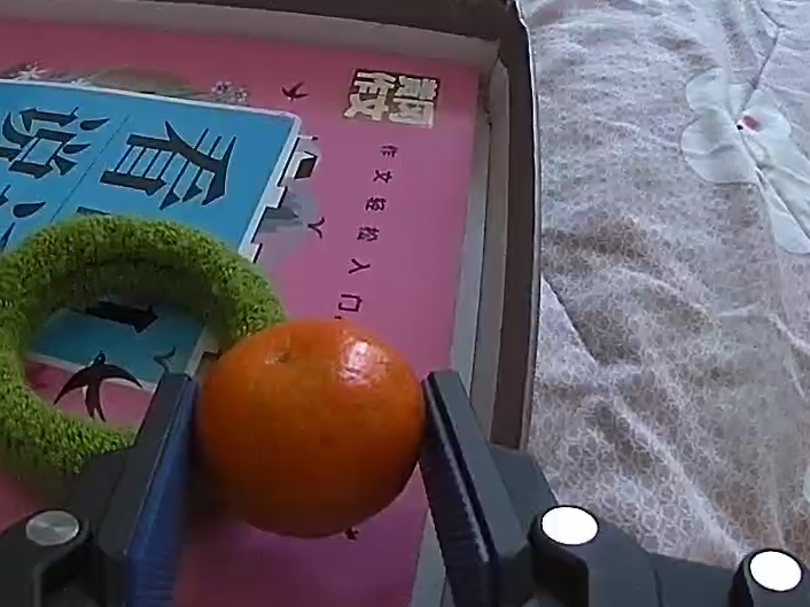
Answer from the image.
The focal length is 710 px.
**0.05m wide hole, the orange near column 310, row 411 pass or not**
yes

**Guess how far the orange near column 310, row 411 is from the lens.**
around 0.101m

